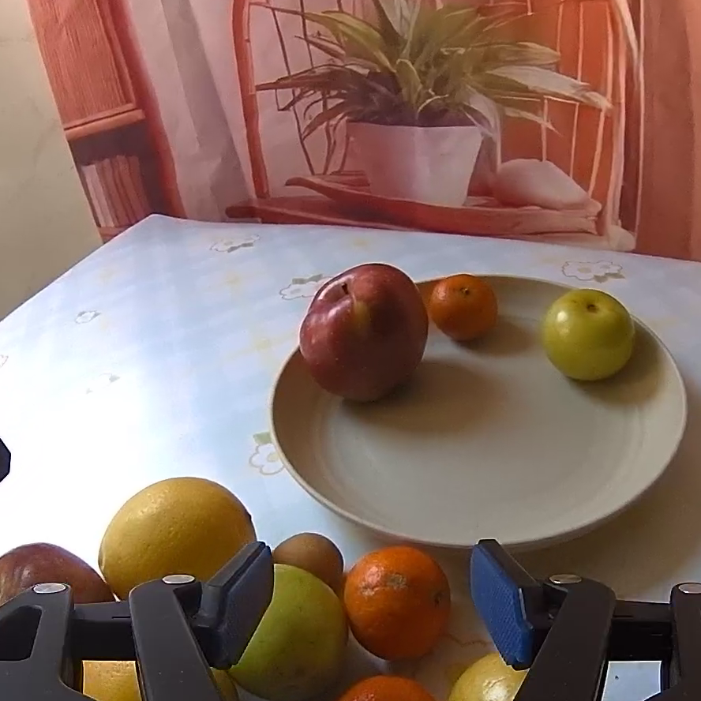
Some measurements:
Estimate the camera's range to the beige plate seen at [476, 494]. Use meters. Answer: ~0.250 m
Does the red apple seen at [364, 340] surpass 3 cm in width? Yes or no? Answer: yes
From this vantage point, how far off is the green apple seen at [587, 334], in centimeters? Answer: ~27.2 cm
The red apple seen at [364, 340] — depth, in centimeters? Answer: ~27.3 cm
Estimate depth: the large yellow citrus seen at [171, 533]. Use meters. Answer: ~0.195 m
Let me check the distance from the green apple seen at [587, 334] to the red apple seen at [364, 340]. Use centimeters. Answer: ~10.8 cm
